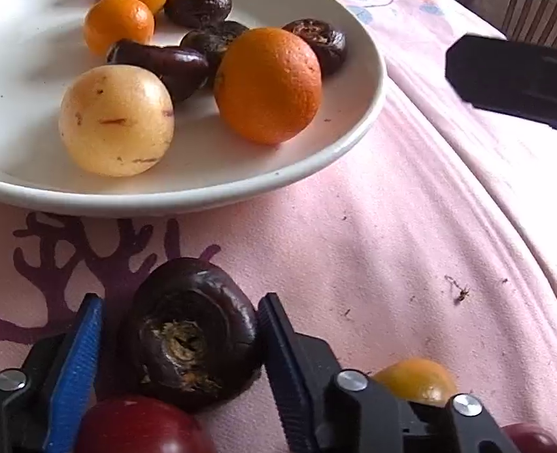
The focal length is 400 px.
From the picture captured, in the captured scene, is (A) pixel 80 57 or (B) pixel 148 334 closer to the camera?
(B) pixel 148 334

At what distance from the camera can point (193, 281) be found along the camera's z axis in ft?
0.37

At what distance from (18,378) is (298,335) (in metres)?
0.07

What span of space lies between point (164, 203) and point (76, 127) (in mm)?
45

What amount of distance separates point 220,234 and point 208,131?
0.157 ft

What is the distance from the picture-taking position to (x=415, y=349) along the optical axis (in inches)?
5.60

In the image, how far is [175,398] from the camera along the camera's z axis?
0.323 ft

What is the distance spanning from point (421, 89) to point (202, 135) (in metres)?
0.16

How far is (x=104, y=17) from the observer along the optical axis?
16.6 cm

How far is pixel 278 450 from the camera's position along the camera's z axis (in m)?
0.11

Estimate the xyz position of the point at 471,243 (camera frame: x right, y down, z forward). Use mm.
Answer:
(93, 9, 177)

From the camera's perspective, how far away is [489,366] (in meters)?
0.14

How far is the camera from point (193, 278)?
11.3cm

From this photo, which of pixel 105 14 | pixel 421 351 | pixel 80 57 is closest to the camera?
pixel 421 351

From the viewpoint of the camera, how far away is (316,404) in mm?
79

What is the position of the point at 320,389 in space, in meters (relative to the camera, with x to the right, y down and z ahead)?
(0.010, 0.035, 0.083)

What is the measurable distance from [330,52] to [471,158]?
3.93 inches

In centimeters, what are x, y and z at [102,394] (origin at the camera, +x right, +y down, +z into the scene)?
(-5.1, 5.3, 10.7)

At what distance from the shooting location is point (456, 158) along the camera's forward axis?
8.26 inches

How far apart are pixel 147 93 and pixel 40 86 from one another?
9.2cm

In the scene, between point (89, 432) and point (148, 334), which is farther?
point (148, 334)

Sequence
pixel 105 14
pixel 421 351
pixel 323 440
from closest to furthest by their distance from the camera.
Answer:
pixel 323 440
pixel 421 351
pixel 105 14
